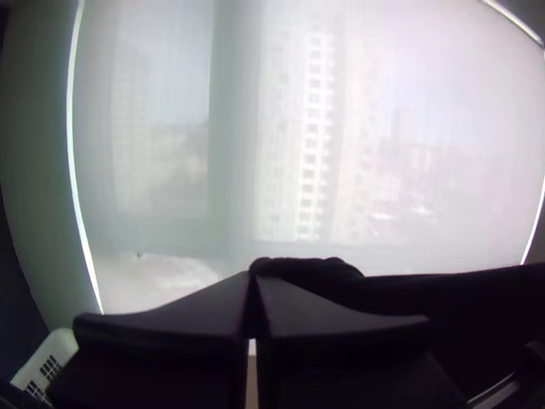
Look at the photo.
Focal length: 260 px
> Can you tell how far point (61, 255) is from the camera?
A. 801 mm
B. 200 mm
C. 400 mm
A
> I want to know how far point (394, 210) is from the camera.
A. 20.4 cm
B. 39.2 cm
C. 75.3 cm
C
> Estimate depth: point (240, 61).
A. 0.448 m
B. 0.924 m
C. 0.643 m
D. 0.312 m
C
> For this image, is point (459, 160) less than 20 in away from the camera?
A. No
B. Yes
A
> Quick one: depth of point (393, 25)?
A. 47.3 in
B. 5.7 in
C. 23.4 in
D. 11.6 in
C
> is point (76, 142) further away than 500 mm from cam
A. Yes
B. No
A
